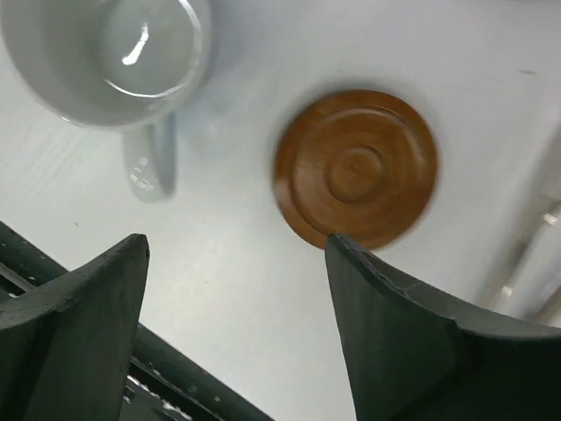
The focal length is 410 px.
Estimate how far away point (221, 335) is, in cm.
30.8
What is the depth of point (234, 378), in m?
0.318
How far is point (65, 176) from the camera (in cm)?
27.3
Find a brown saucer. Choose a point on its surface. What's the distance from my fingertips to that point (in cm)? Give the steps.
Where the fingertips would meet: pixel (236, 241), depth ≈ 15.0 cm
Brown saucer: pixel (355, 170), depth ≈ 26.8 cm
Ahead = object depth − fingertip depth = 26.8 − 15.0 = 11.8 cm
Right of the fingertips ≈ 7.7 cm
Down from the fingertips ≈ -3.3 cm
Straight-line distance = √(ahead² + right² + down²) = √(11.8² + 7.7² + (-3.3)²) = 14.5 cm
